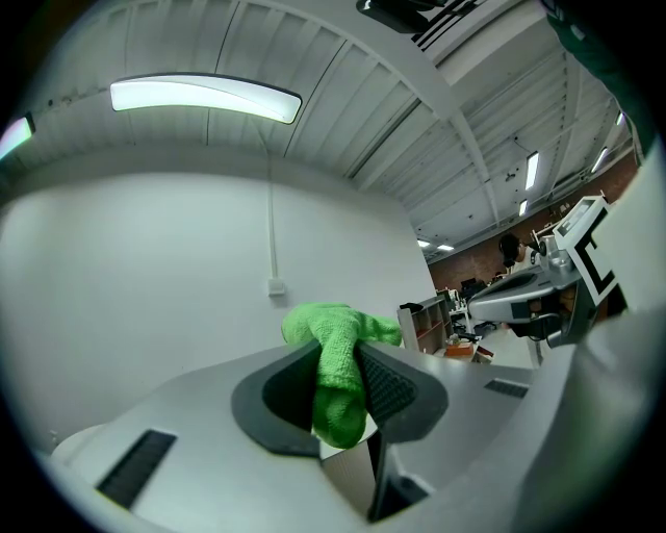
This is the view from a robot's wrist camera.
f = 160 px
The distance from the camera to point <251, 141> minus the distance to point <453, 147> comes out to -32.4 cm.
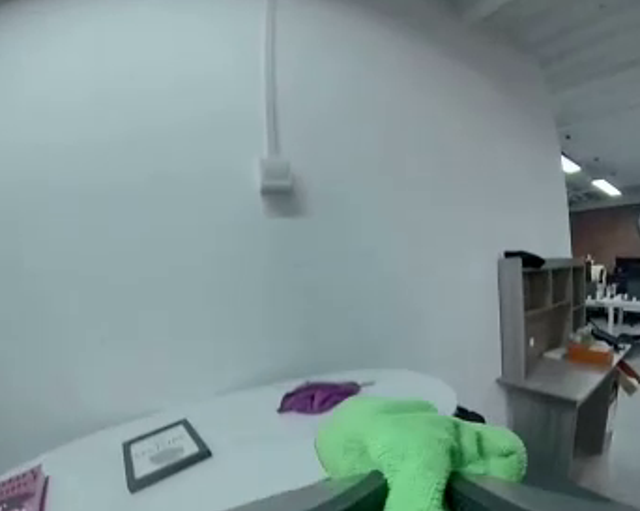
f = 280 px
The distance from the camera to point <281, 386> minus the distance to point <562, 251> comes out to -72.2 cm.
